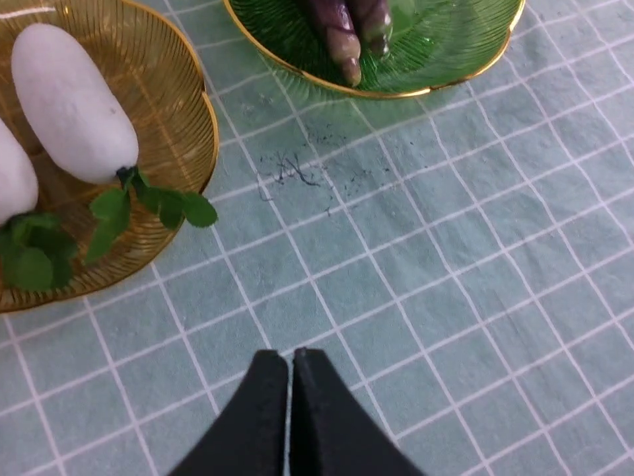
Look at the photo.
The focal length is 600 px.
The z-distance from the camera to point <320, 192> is 0.440m.
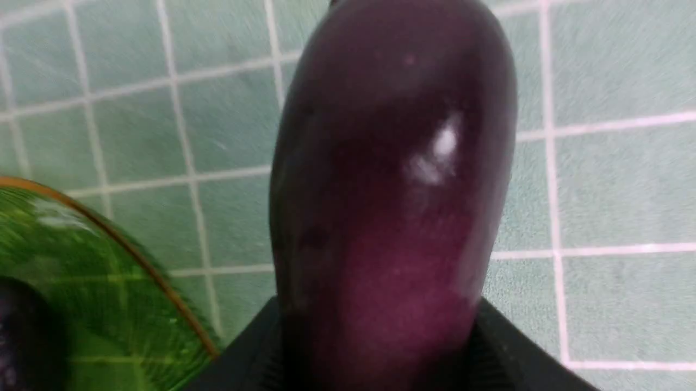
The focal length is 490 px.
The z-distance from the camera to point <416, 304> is 0.078m.
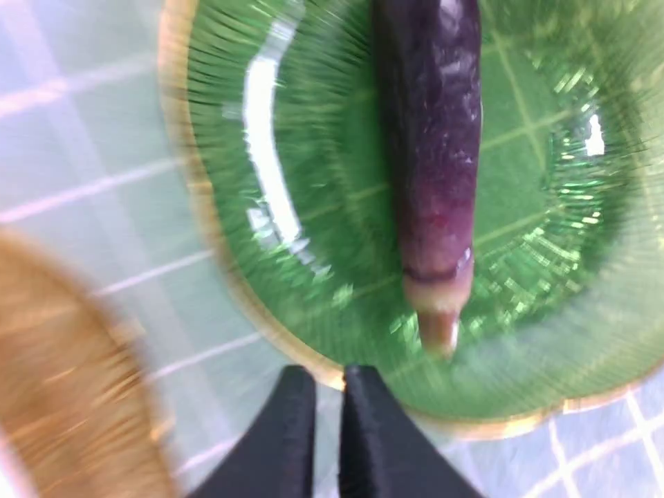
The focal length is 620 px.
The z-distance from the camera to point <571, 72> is 0.302m.
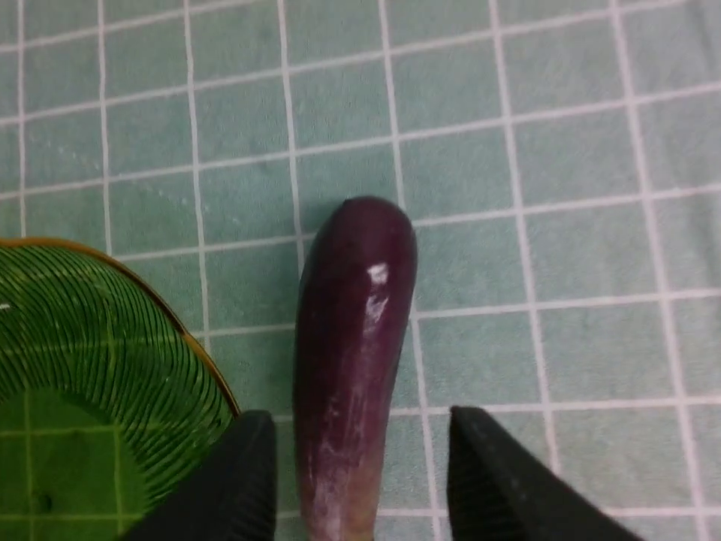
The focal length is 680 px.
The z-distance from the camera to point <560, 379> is 0.261m.
